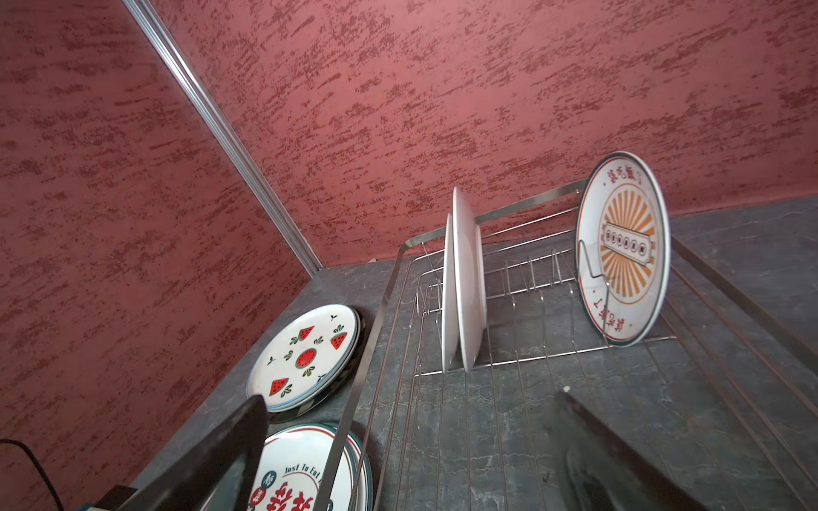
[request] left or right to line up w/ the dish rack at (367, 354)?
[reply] left
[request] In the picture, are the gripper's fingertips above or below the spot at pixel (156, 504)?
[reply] above
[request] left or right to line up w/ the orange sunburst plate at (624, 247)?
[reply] right
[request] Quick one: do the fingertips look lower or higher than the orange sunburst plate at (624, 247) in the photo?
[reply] lower
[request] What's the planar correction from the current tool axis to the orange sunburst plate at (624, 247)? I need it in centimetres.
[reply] right 22.5 cm, down 4.1 cm
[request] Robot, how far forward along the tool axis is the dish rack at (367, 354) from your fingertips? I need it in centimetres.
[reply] ~17.7 cm
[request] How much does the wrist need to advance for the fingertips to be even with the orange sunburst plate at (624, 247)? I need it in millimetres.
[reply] ~193 mm
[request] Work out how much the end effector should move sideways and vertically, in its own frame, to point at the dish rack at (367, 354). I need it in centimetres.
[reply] left 3.8 cm, down 15.7 cm
